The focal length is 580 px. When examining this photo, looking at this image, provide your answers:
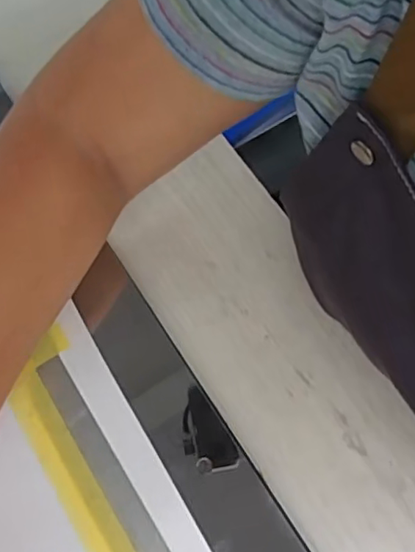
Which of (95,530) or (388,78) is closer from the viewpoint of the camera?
(388,78)

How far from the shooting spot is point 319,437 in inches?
14.28

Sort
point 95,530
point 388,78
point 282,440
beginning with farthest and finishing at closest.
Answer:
1. point 282,440
2. point 95,530
3. point 388,78

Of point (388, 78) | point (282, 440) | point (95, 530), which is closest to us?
point (388, 78)

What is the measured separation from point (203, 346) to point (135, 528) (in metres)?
0.112

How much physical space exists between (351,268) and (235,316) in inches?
4.45

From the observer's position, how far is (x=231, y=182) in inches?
15.89

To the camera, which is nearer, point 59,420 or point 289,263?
point 59,420

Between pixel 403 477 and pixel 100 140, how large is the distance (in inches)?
10.20

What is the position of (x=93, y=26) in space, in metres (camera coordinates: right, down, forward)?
(-0.059, -0.129, 0.291)

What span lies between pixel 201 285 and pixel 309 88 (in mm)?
156

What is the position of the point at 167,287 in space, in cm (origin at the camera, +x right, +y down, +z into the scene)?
(-2.7, 0.7, 38.7)

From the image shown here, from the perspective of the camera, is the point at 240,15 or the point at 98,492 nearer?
the point at 240,15

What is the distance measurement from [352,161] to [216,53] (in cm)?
7.7

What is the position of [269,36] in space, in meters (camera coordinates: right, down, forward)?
(0.026, -0.103, 0.247)

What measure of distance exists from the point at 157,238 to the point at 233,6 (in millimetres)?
191

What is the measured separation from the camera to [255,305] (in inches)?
15.13

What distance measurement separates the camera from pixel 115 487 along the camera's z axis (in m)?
0.333

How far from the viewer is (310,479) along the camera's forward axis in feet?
1.167

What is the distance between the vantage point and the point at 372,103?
0.232 meters

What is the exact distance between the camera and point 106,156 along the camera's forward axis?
0.993 feet

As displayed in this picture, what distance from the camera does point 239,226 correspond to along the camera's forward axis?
0.397m

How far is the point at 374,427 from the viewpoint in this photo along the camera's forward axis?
1.202 feet
